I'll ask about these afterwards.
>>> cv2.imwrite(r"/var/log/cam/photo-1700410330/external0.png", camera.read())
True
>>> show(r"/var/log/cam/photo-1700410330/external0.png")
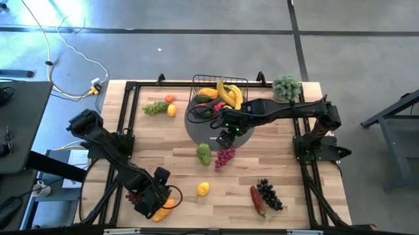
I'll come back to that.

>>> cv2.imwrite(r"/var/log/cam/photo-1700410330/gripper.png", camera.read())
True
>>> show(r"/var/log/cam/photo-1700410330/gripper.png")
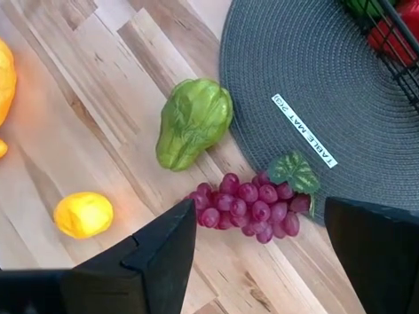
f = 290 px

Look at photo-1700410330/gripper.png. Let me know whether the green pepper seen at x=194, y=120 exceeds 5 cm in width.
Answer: Yes
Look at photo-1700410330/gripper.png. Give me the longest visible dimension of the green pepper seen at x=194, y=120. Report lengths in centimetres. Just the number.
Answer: 10.1
